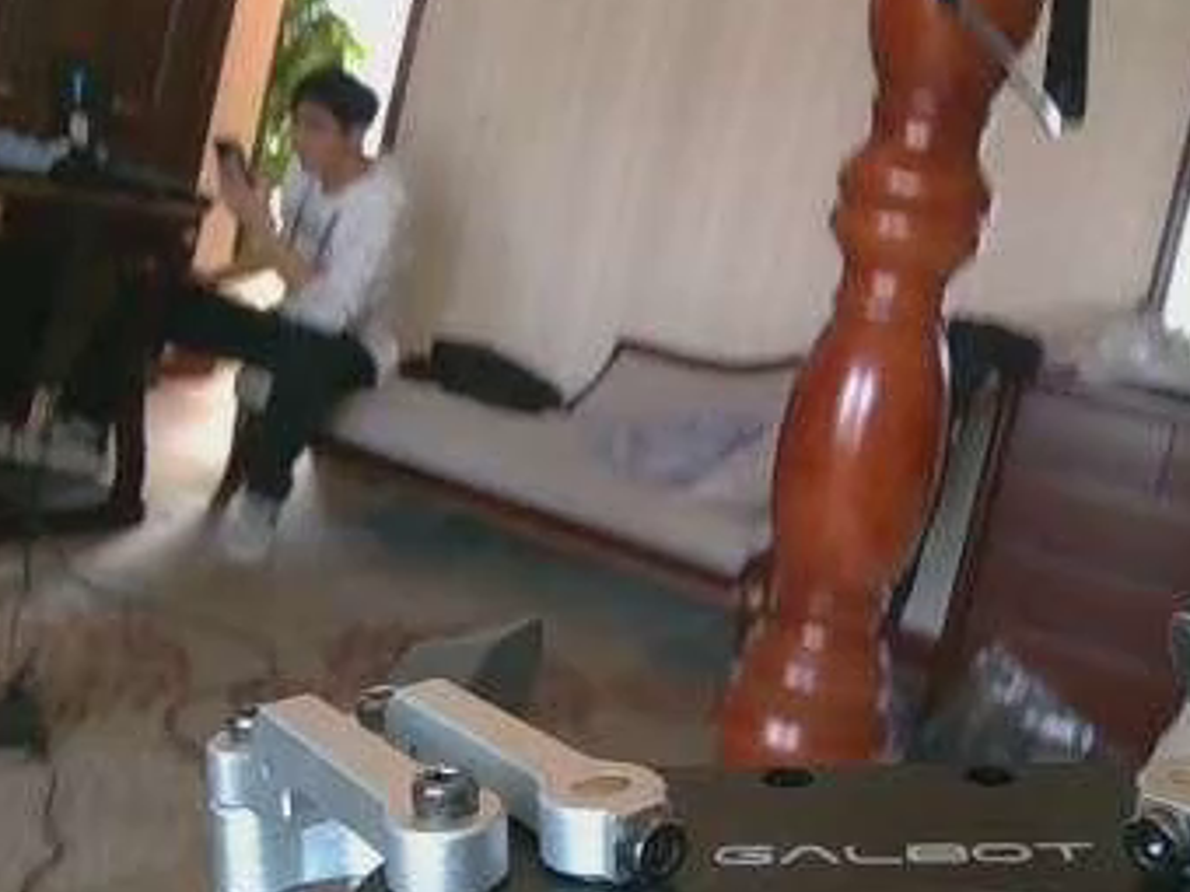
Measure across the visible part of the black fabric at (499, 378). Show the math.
Physical size ≈ 41.5 cm
Edges: (425, 354), (561, 399)
Size in the image = √((561 − 425)² + (399 − 354)²) = 143 px
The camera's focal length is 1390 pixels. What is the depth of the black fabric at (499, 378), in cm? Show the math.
Distance = focal length × physical size / size in the image = 1390 × 41.5 / 143 = 403.4 cm
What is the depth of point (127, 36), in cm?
438.3
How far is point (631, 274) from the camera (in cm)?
405.0
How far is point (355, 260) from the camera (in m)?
3.502
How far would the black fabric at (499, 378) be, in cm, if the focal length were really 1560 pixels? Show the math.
Distance = focal length × physical size / size in the image = 1560 × 41.5 / 143 = 452.7 cm
